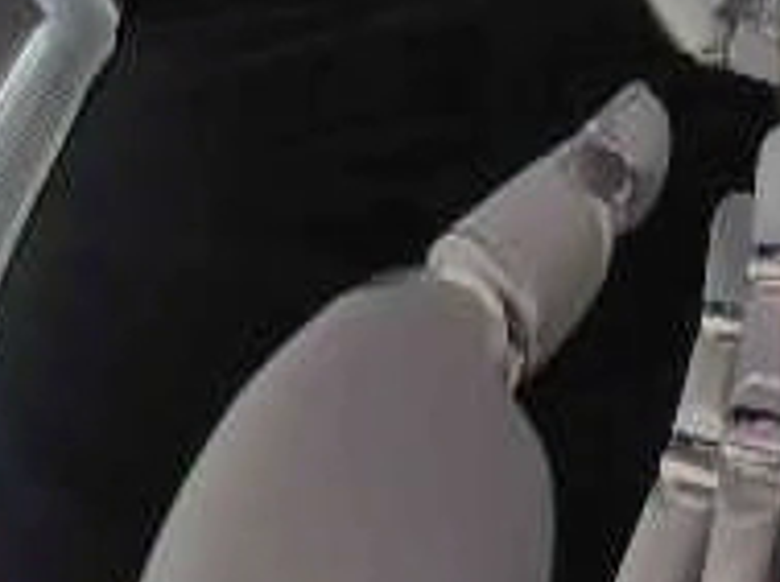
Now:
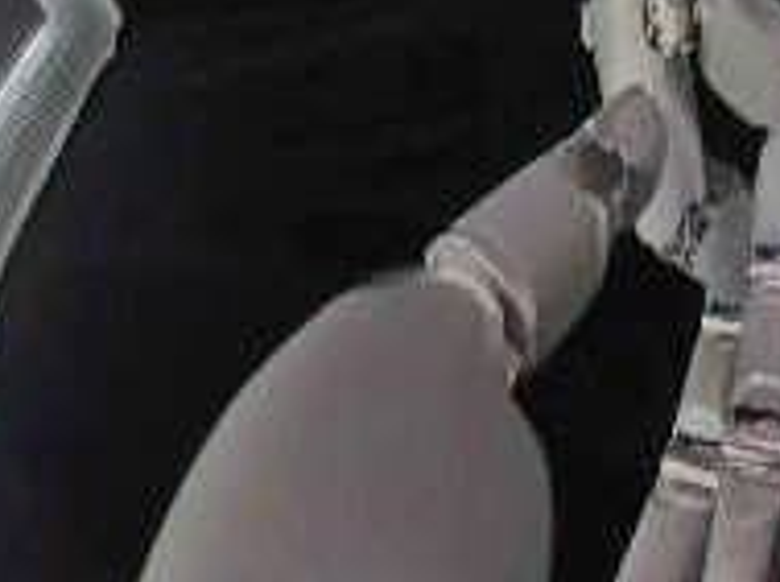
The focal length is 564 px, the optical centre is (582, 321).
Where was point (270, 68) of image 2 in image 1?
[269, 64]
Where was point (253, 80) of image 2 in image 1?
[253, 76]
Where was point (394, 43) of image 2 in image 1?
[392, 38]
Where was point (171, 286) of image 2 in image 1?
[174, 282]
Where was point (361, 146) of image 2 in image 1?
[361, 141]
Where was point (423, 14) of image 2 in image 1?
[420, 9]
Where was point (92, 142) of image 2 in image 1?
[93, 140]
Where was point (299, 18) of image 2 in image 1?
[297, 15]
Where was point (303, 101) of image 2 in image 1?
[303, 96]
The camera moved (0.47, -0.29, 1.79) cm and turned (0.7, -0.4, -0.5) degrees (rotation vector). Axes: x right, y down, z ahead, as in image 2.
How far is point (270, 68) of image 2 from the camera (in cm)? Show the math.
In image 1: (269, 64)
Lens distortion: too large to triangulate
Depth: about 106.7 cm
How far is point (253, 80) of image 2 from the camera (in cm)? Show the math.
In image 1: (253, 76)
Lens distortion: too large to triangulate
Depth: about 105.0 cm
